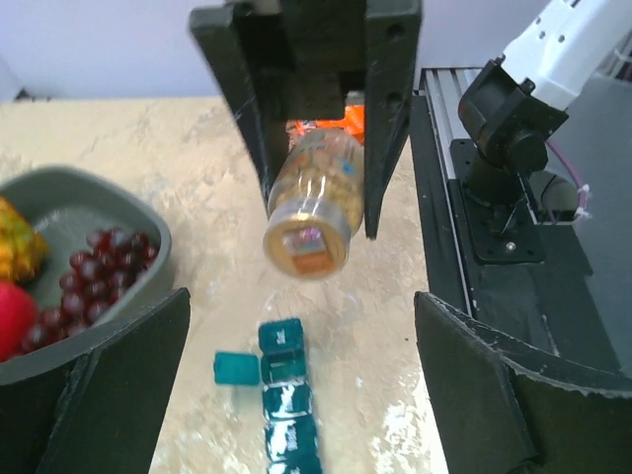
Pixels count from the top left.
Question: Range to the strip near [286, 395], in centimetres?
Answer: Roughly 31.2 cm

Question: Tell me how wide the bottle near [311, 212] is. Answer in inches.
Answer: Roughly 1.9 in

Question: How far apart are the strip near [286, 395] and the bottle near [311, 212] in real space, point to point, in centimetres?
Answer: Roughly 20.1 cm

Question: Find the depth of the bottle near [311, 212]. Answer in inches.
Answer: Roughly 6.7 in

